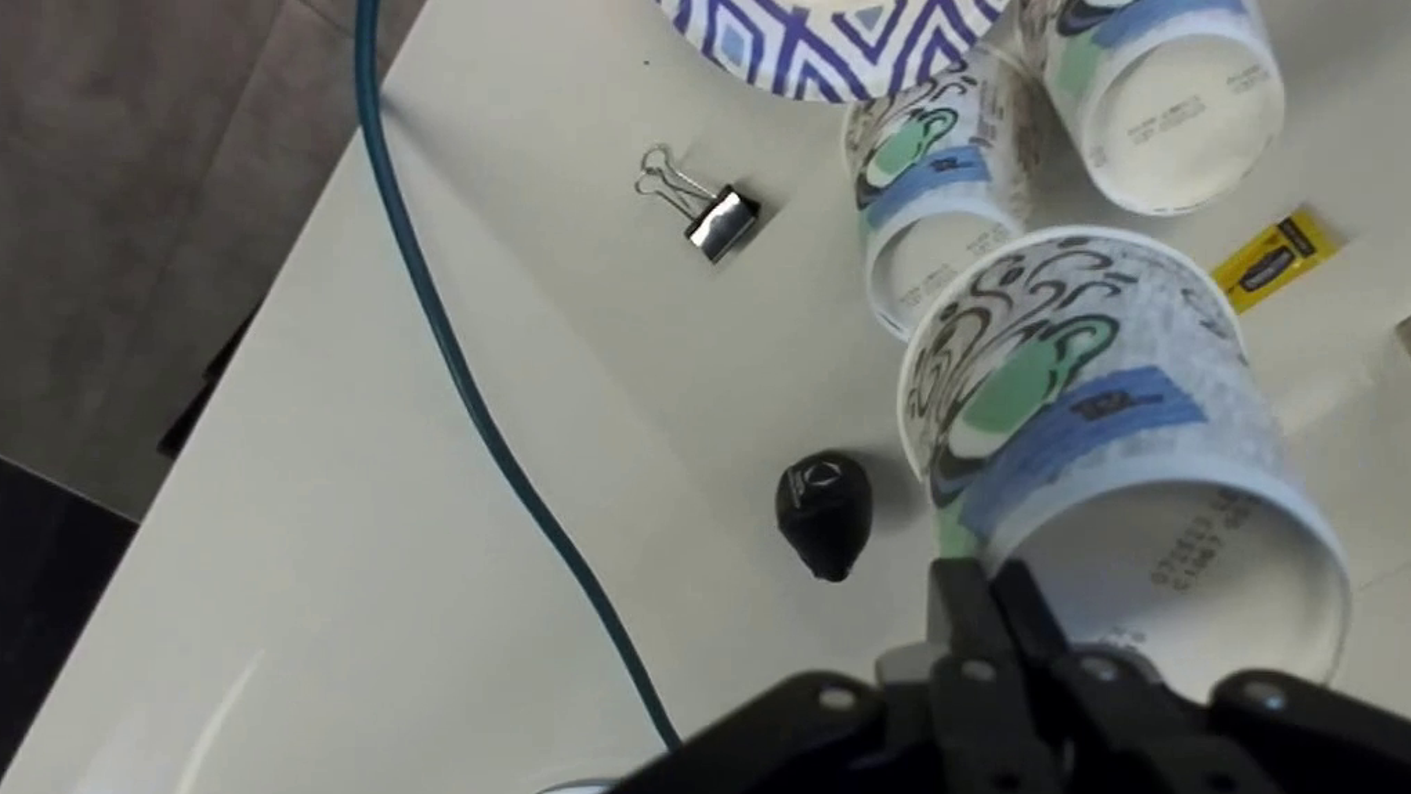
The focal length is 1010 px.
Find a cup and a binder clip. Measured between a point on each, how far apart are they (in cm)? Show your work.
Cup: at (1089, 425), depth ≈ 17.1 cm
Binder clip: at (720, 210), depth ≈ 46.7 cm
Difference in the image plane ≈ 14.9 cm
Depth difference = 46.7 − 17.1 = 29.6 cm
Distance = √(difference in the image plane² + depth difference²) = √(14.9² + 29.6²) = 33.1 cm
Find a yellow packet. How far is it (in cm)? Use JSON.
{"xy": [1291, 245], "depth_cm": 46.5}
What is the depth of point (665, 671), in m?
0.748
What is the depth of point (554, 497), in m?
0.626
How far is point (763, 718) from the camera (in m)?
0.116
